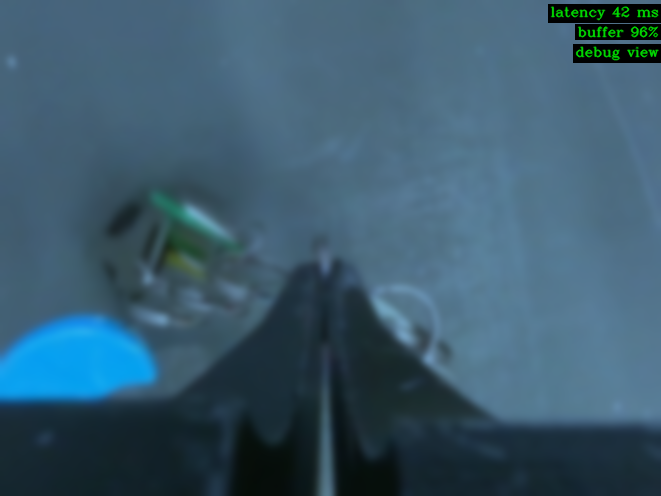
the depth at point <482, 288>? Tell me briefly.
0.276 m from the camera.
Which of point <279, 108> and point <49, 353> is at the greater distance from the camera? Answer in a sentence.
That's point <279, 108>.
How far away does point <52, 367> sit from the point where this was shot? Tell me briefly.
About 0.191 m.
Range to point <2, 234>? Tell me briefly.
0.225 m or so.
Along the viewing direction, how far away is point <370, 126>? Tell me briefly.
Somewhere near 0.253 m.
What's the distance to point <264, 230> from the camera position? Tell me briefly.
Roughly 0.249 m from the viewpoint.
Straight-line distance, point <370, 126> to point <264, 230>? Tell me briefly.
About 0.054 m apart.
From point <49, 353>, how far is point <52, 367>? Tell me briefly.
About 0.004 m.
